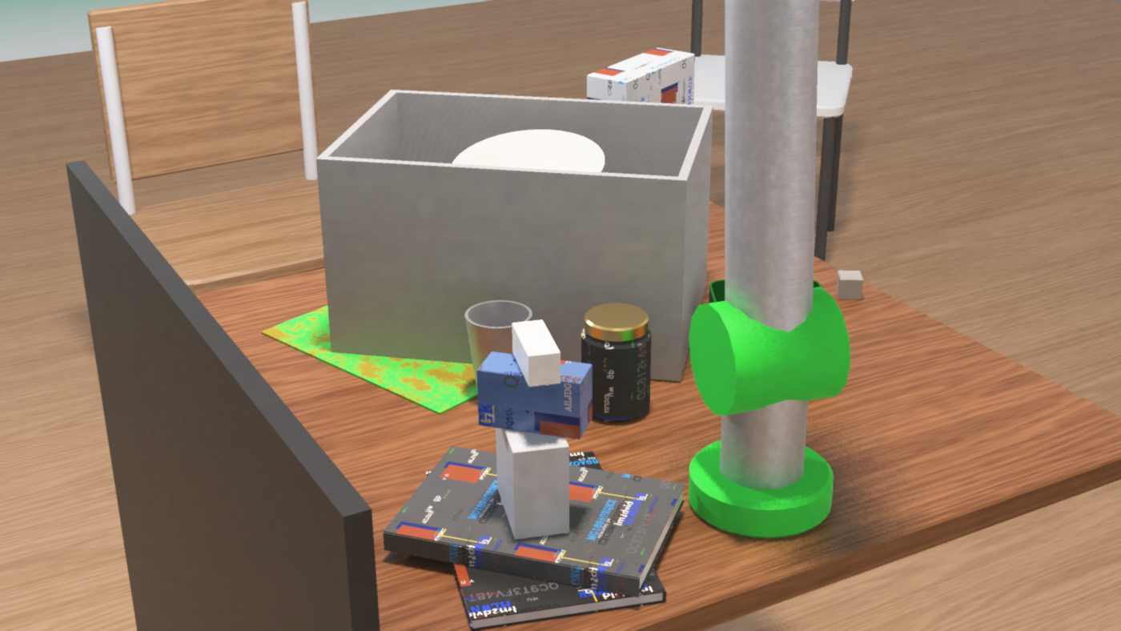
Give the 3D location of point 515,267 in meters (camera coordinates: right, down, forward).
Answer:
(-0.046, -0.049, 1.512)

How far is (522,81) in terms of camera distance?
537.6cm

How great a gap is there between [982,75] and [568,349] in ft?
13.991

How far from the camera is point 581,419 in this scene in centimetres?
119.1

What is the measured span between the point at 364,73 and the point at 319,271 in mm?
3802

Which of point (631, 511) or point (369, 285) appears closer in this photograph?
point (631, 511)

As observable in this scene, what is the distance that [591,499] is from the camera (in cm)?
126.9

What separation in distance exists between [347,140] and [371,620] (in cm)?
69.2

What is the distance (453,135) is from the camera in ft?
5.694

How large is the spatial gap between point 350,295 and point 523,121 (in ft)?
1.017

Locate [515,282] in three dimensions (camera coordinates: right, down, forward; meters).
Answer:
(-0.047, -0.034, 1.519)

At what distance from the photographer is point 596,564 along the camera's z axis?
1.180m

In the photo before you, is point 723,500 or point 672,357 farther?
point 672,357

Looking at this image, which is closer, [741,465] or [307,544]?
[307,544]

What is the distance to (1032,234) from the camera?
3.960 metres

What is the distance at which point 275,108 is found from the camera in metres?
2.920

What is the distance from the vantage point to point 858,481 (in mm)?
1349
